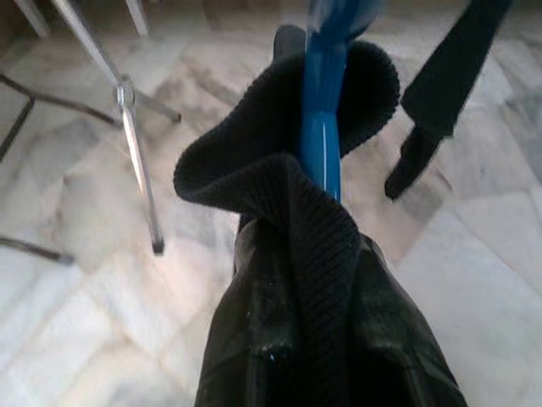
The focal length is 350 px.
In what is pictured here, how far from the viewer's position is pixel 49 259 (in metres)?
0.81

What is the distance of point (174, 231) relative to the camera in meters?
0.84

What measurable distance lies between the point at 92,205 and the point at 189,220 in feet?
0.86

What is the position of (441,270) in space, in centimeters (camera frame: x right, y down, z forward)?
(38.2, 15.4, 77.5)

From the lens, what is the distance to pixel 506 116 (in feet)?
3.27

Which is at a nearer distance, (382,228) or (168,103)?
(382,228)

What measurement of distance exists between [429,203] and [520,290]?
26.7 cm

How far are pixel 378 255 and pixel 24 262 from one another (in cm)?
97.8

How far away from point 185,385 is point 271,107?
71.8cm

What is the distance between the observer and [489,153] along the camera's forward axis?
93.0cm

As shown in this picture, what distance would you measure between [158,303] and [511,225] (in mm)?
851

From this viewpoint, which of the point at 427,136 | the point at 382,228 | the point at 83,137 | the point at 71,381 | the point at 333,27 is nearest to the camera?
the point at 333,27

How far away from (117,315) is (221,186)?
77.9cm

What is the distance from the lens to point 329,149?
0.261ft

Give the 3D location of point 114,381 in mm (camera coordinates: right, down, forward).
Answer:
(-316, 356, 679)

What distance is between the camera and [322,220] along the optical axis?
0.06 meters

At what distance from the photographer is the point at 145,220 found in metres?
0.85

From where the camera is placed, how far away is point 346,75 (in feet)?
0.29

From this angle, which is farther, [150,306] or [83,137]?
[83,137]

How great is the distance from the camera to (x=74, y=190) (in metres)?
0.91

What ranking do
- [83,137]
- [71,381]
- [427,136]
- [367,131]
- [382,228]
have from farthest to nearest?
[83,137]
[382,228]
[71,381]
[427,136]
[367,131]

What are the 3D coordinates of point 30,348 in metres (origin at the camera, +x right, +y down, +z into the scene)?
(-0.509, 0.306, 0.716)

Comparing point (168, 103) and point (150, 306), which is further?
point (168, 103)
